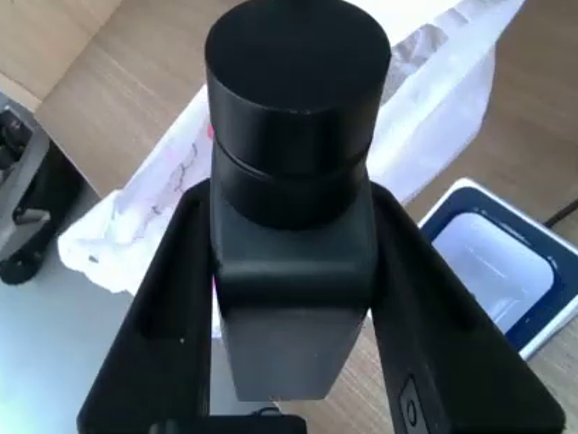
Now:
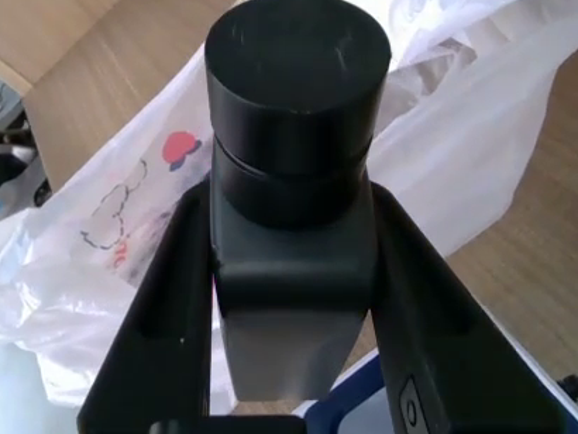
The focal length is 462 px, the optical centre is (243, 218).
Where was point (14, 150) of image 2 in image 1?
out of view
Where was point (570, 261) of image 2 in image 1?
[524, 160]
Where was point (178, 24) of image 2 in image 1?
[178, 31]
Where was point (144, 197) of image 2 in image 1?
[194, 174]
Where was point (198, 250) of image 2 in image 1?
on the gripper
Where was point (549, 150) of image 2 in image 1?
[498, 89]
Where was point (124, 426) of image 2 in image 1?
on the gripper
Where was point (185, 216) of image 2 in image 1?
on the gripper
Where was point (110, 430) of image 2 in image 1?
on the gripper
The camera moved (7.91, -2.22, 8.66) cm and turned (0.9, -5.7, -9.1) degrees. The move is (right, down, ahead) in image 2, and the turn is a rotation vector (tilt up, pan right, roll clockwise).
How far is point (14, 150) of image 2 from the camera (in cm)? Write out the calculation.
Match in image 1: out of view, so can't triangulate
Depth ≈ 156.9 cm
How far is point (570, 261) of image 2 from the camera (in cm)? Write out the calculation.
Match in image 1: (524, 160)
Lens distortion: small
With the camera's turn undone = (524, 160) rotated by (-0.9, 5.7, 9.1) degrees = (596, 216)
Shift in y = 216 - 261 = -45 px
Pixels from centre = 216 - 218 = -2 px
Depth = (focal length × move down - pixels from centre × move ahead) / shift = (462 × (-2.22) - (-2) × 8.66) / (-45) = (-1025.64 - (-17.32)) / (-45) = -1008.32 / (-45) = 22.4 cm
